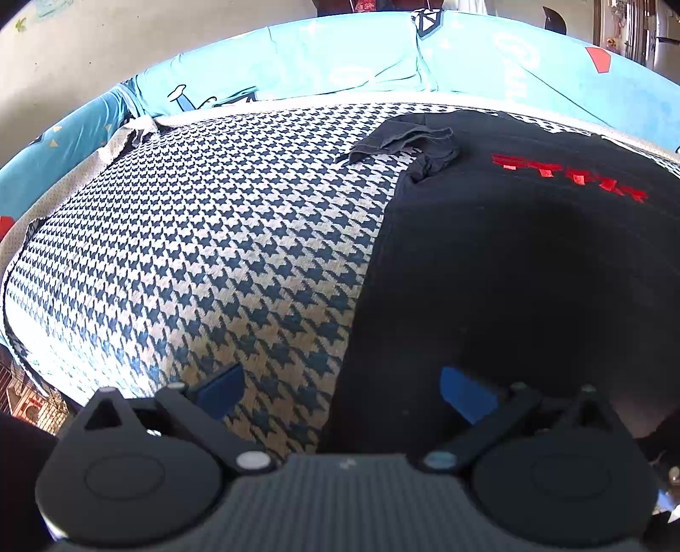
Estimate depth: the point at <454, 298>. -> 19 cm.
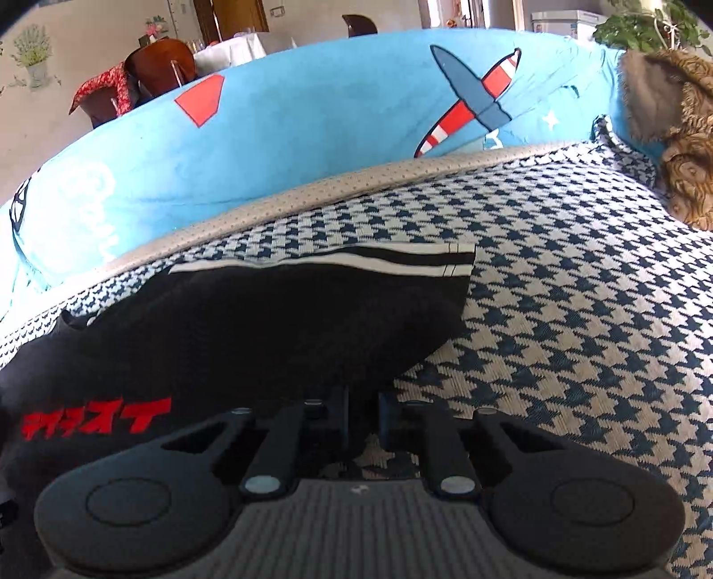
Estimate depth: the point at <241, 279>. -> 22 cm.
